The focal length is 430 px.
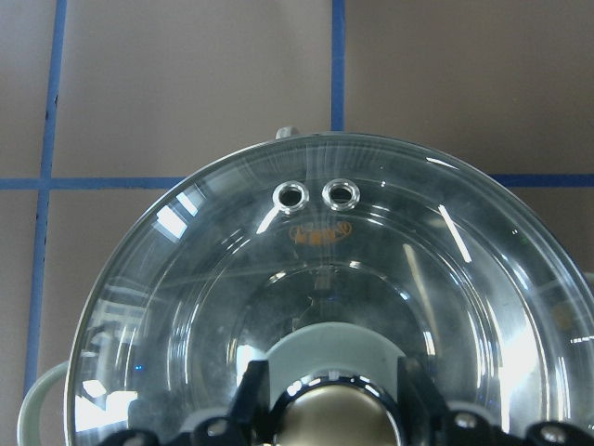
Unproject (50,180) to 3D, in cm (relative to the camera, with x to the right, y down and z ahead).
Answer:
(-21.1, -3.3, 35.8)

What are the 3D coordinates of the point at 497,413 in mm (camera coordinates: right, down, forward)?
(91, 90, 200)

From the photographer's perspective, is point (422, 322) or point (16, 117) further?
point (16, 117)

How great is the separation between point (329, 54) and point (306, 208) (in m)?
0.186

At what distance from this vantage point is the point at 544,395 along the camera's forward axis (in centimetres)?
19.0

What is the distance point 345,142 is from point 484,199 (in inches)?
2.69

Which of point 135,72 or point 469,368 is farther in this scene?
point 135,72

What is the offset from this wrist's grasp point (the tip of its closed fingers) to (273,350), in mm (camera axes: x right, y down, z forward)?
(-22, -11, 2)

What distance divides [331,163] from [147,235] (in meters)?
0.095

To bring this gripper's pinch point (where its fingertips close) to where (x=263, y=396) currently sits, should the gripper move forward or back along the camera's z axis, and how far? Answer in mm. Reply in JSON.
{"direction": "back", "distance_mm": 27}

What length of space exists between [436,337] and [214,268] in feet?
0.382

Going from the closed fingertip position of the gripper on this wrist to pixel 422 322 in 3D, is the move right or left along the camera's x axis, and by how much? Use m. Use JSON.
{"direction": "right", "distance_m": 0.050}

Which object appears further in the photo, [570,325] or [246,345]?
[246,345]

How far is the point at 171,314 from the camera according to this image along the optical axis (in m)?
0.212

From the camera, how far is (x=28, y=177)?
35.9 cm

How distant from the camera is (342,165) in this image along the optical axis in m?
0.210

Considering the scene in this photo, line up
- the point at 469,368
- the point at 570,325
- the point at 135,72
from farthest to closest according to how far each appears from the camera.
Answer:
1. the point at 135,72
2. the point at 469,368
3. the point at 570,325

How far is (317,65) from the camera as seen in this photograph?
35.0 cm

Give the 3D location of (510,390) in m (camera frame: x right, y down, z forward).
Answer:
(0.096, 0.079, 0.198)

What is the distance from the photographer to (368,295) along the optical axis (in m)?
0.221

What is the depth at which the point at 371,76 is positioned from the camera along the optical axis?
345mm

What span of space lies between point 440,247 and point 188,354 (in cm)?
13.6

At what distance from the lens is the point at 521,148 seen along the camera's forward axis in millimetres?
328

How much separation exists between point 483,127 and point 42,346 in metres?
0.388

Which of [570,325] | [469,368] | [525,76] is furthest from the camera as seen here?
[525,76]

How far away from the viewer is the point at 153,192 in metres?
0.349

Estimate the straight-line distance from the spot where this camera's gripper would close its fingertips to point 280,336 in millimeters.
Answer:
65
